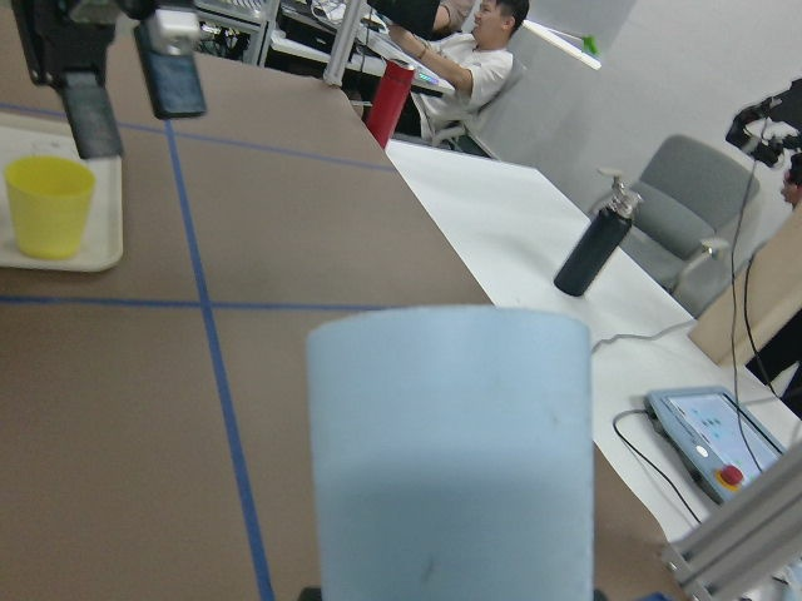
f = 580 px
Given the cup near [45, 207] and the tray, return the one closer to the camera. The cup
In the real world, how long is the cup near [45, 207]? Approx. 101 mm
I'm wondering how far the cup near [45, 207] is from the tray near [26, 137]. Approx. 283 mm
